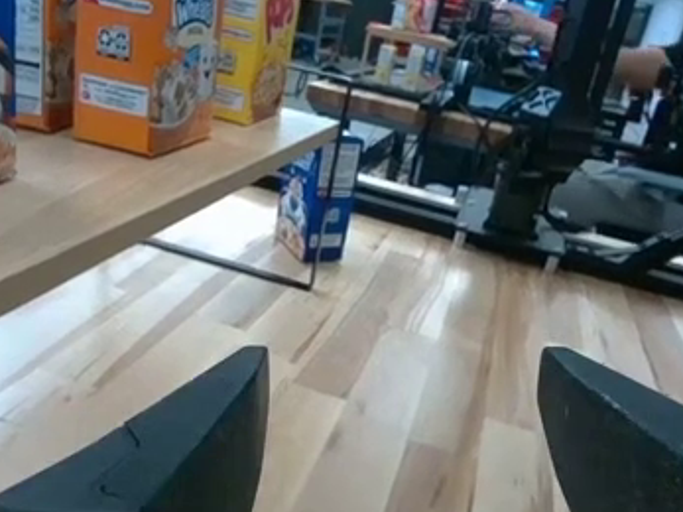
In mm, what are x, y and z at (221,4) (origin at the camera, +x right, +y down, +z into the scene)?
(-64, -133, 342)

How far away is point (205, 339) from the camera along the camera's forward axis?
1.485ft

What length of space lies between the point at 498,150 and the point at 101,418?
0.53 metres

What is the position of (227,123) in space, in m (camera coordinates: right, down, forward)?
(-0.074, -0.086, 0.418)

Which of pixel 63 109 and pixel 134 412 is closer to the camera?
pixel 63 109

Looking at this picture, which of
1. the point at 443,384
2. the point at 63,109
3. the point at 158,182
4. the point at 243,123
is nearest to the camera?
the point at 158,182

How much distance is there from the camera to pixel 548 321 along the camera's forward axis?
1.934 ft

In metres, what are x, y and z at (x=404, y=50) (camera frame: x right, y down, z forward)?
(0.222, -0.721, 2.244)

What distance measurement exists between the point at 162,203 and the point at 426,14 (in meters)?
2.25

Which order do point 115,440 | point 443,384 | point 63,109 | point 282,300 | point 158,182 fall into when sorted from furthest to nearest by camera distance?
point 282,300
point 443,384
point 63,109
point 158,182
point 115,440

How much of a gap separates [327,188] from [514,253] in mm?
295

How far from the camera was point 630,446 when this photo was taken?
0.08 metres

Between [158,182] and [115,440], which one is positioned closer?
[115,440]

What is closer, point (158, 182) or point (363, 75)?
point (158, 182)

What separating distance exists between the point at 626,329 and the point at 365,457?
357 mm

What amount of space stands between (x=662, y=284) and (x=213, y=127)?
55.4cm

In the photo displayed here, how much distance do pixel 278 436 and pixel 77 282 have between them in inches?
8.90

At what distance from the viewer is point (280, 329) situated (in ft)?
1.59

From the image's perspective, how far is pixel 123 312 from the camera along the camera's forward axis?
0.47 metres

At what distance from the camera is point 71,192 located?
0.25 metres

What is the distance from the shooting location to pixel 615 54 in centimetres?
64.5

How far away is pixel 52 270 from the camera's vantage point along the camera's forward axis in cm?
20.2

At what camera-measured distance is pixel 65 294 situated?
0.48 metres
